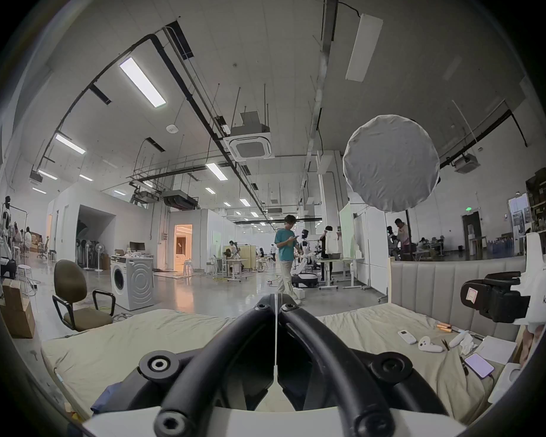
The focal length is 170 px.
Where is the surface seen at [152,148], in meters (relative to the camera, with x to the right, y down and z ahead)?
(-5.050, -2.946, 5.526)

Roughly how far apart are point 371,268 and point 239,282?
406.7 centimetres

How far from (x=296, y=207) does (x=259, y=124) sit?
18.376 ft

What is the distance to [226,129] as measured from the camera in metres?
5.255

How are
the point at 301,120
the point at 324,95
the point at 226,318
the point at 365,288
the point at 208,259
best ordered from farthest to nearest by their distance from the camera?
the point at 208,259 → the point at 301,120 → the point at 324,95 → the point at 365,288 → the point at 226,318

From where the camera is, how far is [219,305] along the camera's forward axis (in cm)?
285.3

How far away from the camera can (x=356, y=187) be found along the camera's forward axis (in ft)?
4.485

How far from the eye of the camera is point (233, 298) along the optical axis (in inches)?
134.31

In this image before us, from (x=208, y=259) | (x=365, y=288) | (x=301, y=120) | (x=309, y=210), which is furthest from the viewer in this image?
(x=309, y=210)

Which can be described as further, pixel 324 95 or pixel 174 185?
pixel 174 185

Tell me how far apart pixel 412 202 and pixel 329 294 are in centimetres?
272.8

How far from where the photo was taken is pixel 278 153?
6.918 metres

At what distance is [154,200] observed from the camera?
6647 mm

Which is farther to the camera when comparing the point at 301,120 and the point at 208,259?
the point at 208,259

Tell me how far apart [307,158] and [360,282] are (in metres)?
4.894

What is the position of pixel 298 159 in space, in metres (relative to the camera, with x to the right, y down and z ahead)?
(1.128, -2.652, 7.182)

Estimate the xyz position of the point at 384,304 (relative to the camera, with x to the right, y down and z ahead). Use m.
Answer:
(0.898, 0.692, 1.046)

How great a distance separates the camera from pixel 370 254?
321.4 cm

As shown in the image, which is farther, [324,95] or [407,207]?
[324,95]

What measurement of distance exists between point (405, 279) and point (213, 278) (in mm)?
6079

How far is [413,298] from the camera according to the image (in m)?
0.781

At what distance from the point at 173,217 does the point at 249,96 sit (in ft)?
20.496

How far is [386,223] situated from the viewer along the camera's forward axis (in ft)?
8.152
